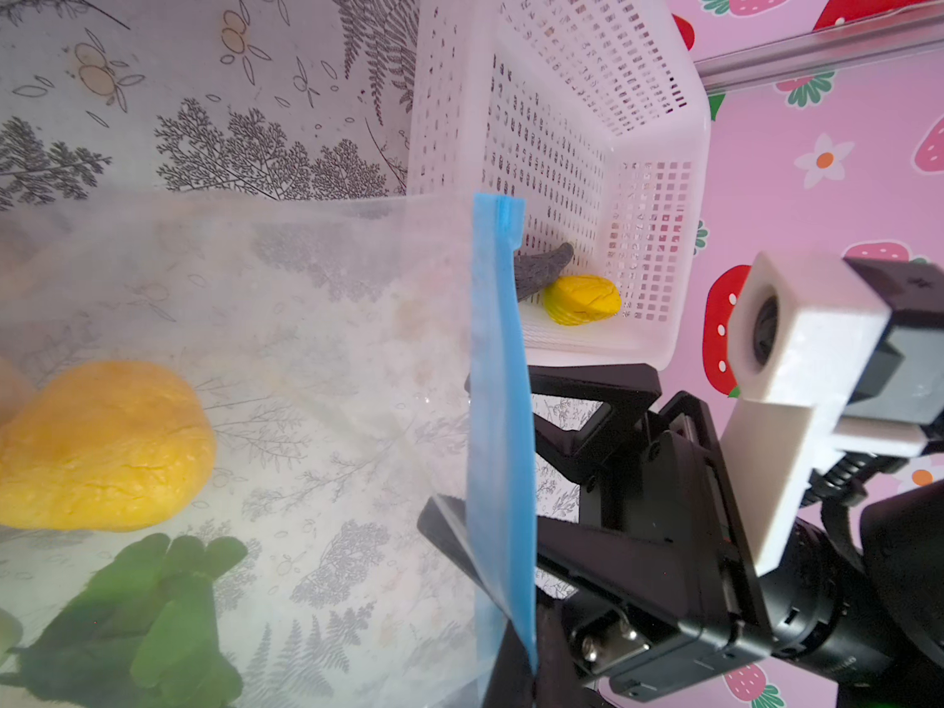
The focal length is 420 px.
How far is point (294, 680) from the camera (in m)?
0.293
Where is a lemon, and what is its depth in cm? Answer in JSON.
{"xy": [99, 459], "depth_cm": 17.0}
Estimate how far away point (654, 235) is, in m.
0.490
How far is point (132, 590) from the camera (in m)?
0.211
